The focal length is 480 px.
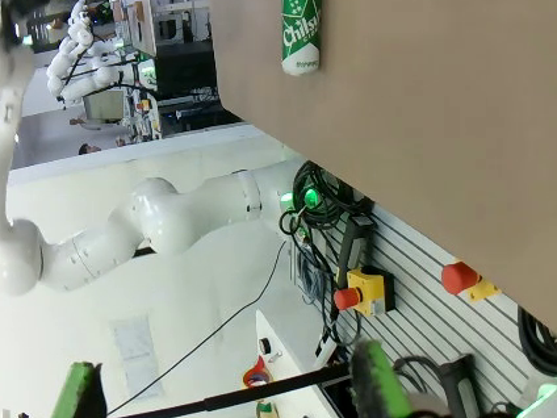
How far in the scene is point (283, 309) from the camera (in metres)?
1.316

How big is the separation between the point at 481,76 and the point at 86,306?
6.500 ft

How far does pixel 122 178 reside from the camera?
1851 mm

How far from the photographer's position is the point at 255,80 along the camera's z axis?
0.891 m

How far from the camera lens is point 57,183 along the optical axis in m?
1.754

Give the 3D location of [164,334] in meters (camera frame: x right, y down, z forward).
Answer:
(-0.548, 0.611, 2.200)

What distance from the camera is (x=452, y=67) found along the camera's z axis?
1.366ft

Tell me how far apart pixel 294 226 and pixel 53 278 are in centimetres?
51.9

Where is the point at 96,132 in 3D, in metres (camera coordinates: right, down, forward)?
(-2.241, -0.976, 5.526)

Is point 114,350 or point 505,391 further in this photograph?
point 114,350

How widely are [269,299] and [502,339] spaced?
864 millimetres

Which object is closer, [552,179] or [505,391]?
[552,179]

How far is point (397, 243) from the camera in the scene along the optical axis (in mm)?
815

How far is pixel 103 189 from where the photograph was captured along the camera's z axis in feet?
6.021

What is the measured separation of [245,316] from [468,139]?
6.582ft

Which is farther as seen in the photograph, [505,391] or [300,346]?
[300,346]

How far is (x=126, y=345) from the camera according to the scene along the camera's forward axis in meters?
2.131

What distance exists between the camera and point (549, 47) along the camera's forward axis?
0.308 m

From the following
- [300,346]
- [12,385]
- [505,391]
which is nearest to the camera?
[505,391]

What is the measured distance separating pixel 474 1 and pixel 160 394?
7.822 ft

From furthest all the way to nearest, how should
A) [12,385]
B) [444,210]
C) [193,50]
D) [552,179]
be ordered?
[193,50]
[12,385]
[444,210]
[552,179]

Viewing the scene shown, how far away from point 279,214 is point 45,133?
556.4cm

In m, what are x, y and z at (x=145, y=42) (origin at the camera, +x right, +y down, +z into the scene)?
(-0.788, -1.015, 2.667)
